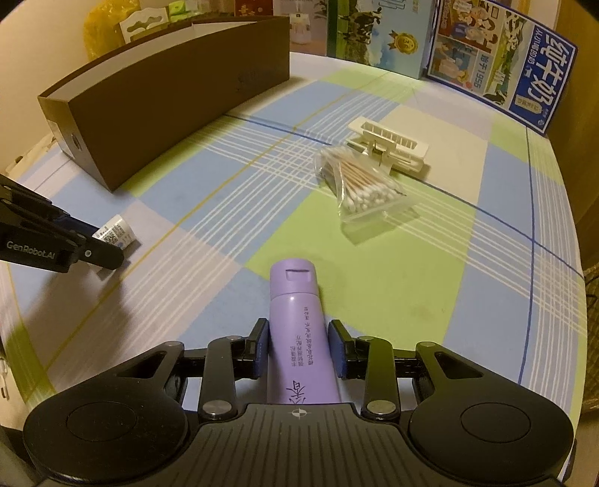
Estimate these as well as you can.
Input: Judging from the image, how far is the white plastic clip rack near (389, 146) from the purple tube near (300, 330)? Use cm.
Output: A straight line from the white plastic clip rack near (389, 146) to the purple tube near (300, 330) would be 21 cm long.
Input: the depth at the purple tube near (300, 330)? Use cm.
Output: In this image, the depth of the purple tube near (300, 330) is roughly 12 cm.
Input: What's the range from the camera to the white plastic clip rack near (389, 146)? Use cm.
Output: Measured from the camera, the white plastic clip rack near (389, 146) is 25 cm away.
Input: What is the range offset of point (273, 201) behind point (96, 329)? Use cm.
Output: The depth of point (273, 201) minus the depth of point (96, 329) comes out to 7 cm.
Input: For point (345, 438) and point (234, 266), which is farther from the camera?
Output: Between point (234, 266) and point (345, 438), the one that lies farther from the camera is point (234, 266).
Input: Which sits closer to the camera, point (246, 142) or point (473, 258), in this frame?
Output: Of point (246, 142) and point (473, 258), the one in front from the camera's view is point (473, 258).
